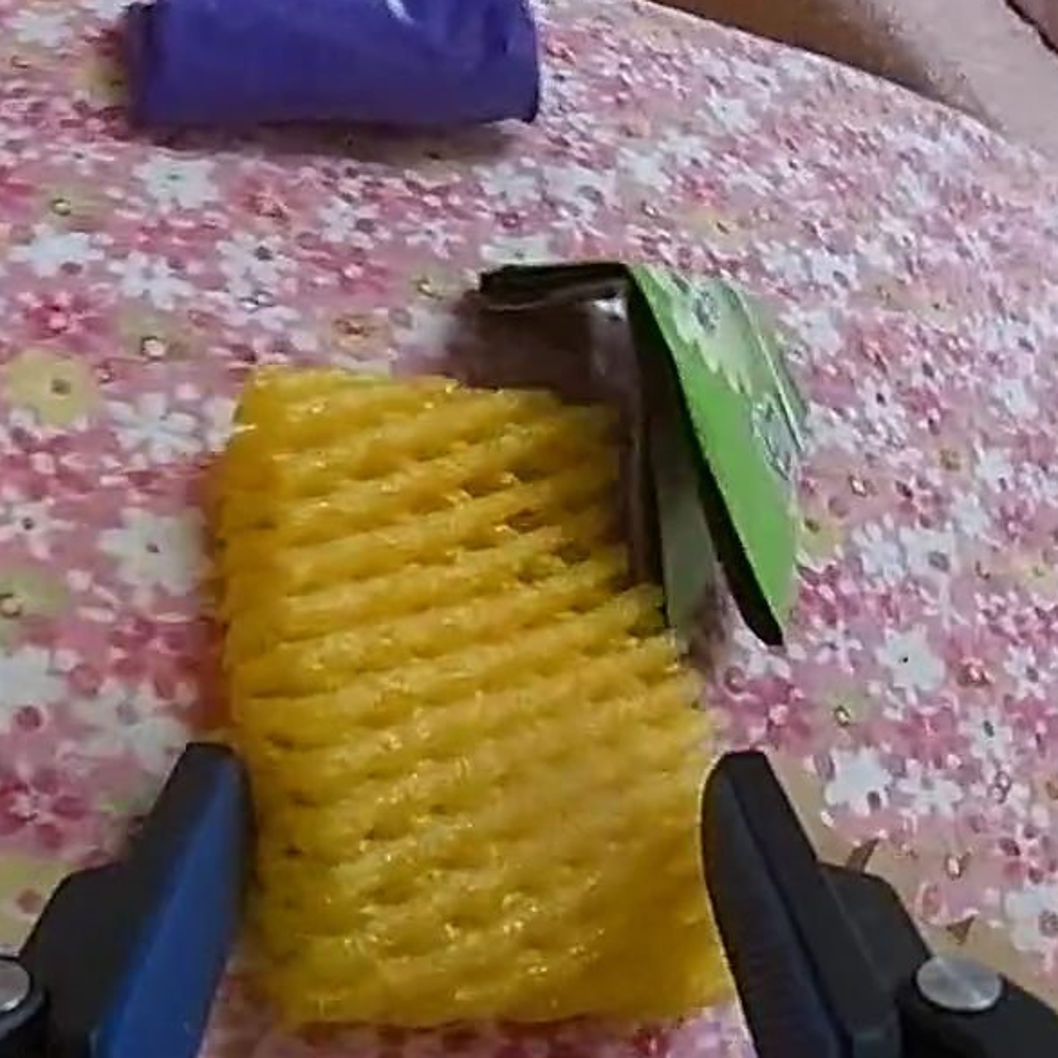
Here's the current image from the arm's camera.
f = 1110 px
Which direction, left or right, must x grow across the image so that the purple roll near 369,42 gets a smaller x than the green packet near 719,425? right
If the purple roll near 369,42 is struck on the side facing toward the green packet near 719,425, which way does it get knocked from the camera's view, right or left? left
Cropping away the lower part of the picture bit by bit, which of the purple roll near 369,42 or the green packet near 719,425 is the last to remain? the purple roll
